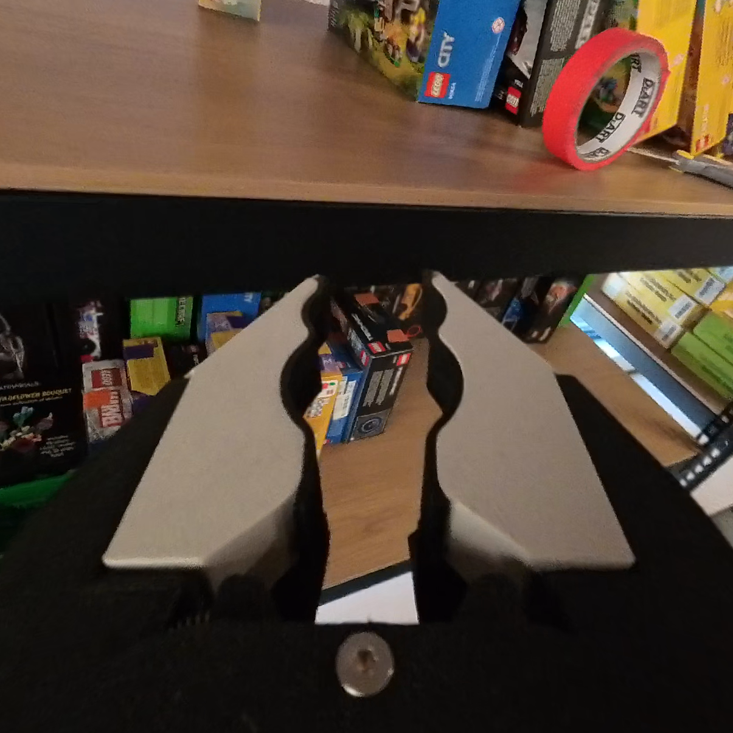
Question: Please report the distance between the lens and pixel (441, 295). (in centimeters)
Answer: Looks like 12 cm.

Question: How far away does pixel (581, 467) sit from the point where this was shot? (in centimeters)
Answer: Close to 8 cm.

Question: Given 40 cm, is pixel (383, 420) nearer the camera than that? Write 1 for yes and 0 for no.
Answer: 0

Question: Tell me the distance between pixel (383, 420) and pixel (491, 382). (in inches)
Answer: approx 27 in

